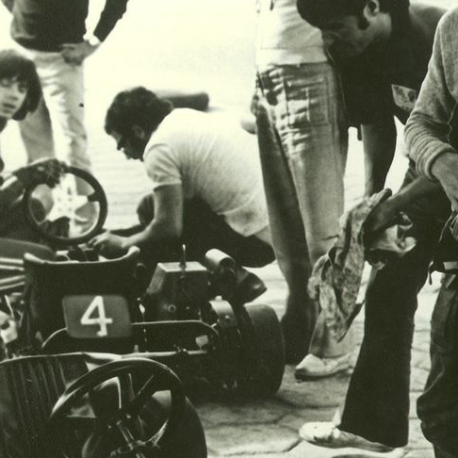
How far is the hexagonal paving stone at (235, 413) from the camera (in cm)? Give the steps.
Edges: (200, 416), (286, 411)
Physical span ≈ 23.6 cm
Span in pixels = sqrt((286 - 200)^2 + (416 - 411)^2) = 86 px
Focal length ≈ 1210 px
Distance from the camera = focal length * physical span / span in pixels = 1210 * 23.6 / 86 = 332.0 cm
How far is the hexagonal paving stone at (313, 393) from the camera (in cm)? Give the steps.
Edges: (280, 389), (345, 394)
Physical span ≈ 17.7 cm
Span in pixels = sqrt((345 - 280)^2 + (394 - 389)^2) = 65 px
Distance from the camera = focal length * physical span / span in pixels = 1210 * 17.7 / 65 = 329.5 cm
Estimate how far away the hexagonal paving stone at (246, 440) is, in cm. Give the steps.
Edges: (207, 442), (298, 436)
Physical span ≈ 24.9 cm
Span in pixels = sqrt((298 - 207)^2 + (442 - 436)^2) = 91 px
Distance from the camera = focal length * physical span / span in pixels = 1210 * 24.9 / 91 = 331.1 cm
